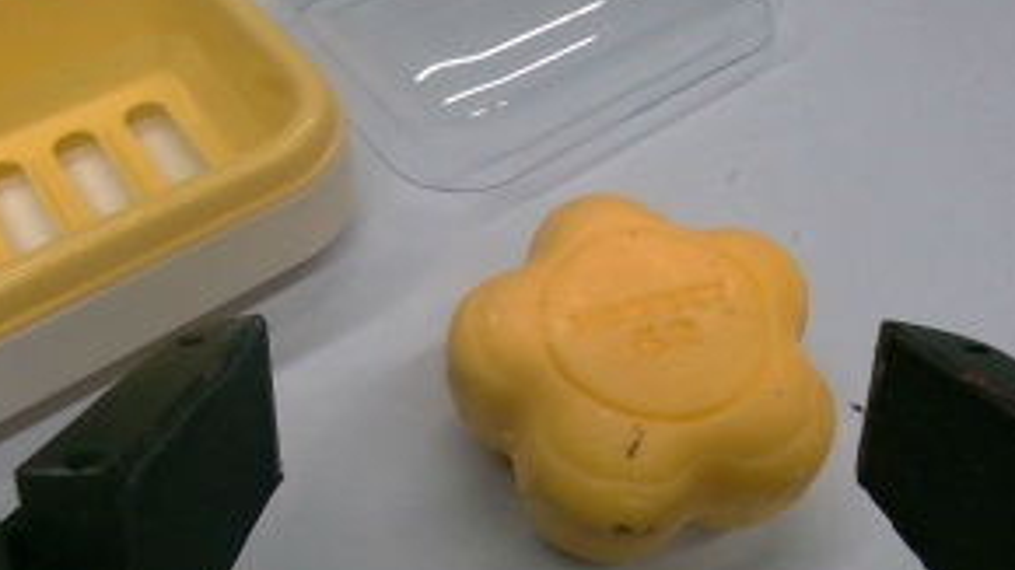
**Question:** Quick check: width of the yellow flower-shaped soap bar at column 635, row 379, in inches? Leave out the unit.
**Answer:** 2.3

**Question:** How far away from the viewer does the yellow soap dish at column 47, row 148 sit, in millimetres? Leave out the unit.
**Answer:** 178

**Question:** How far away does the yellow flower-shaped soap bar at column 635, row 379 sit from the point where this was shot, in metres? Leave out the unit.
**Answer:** 0.116

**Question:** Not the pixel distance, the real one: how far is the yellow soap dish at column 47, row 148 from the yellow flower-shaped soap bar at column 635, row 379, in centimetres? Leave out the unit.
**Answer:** 14.9

